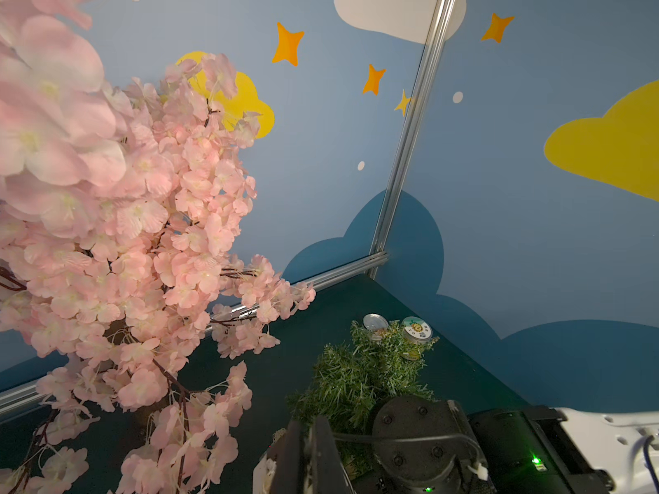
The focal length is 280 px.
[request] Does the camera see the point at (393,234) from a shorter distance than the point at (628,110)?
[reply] no
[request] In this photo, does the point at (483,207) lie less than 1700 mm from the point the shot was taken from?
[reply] yes
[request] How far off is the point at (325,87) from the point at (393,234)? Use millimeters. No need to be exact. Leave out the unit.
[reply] 510
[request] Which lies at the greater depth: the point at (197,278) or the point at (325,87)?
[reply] point at (325,87)
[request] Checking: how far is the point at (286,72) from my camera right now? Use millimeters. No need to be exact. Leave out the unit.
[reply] 555
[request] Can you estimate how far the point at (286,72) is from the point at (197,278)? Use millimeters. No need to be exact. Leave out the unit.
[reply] 434
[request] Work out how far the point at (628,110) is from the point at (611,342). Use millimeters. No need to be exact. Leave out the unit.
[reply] 430
